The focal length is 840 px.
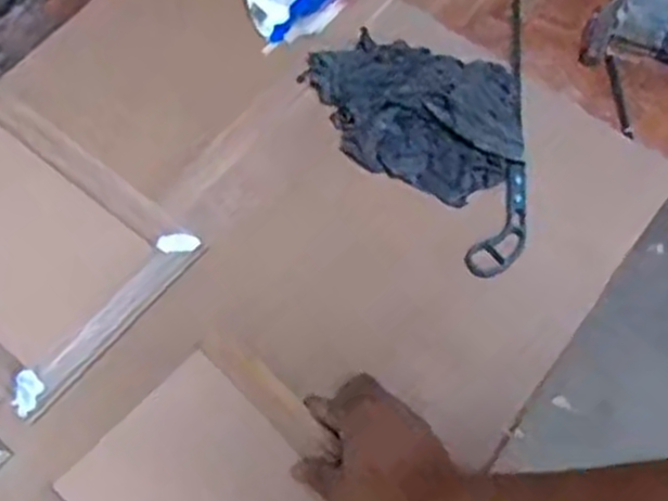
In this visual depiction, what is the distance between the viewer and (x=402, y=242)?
0.77 m

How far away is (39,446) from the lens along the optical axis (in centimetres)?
68.1

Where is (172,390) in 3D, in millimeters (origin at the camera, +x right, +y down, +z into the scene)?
(-134, 117, 707)

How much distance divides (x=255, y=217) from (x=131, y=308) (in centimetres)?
14.1

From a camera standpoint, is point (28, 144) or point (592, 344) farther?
point (592, 344)

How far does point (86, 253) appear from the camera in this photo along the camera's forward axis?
74.9cm

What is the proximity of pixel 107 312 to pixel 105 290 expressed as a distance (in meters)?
0.02

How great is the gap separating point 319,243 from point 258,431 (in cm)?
18.3

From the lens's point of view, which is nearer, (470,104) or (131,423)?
(131,423)

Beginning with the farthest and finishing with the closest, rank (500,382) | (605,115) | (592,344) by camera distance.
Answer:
1. (592,344)
2. (605,115)
3. (500,382)

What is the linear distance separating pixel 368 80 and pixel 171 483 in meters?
0.40

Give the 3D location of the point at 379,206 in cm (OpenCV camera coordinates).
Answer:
(4.2, -4.0, 78.2)

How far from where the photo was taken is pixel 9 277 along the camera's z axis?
2.444ft

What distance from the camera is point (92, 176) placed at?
2.580 feet

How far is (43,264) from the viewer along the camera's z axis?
2.456 feet

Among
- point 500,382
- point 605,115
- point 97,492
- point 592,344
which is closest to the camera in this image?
point 97,492

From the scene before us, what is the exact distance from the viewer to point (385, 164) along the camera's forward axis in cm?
79.5

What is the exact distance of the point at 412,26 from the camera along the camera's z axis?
889 mm

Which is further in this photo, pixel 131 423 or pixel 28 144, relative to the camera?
pixel 28 144

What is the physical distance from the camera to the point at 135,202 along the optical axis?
77.4 centimetres

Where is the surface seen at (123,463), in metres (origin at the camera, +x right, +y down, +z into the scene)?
(-0.170, 0.172, 0.686)

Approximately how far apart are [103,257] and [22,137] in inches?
6.12

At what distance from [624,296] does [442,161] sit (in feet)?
3.19
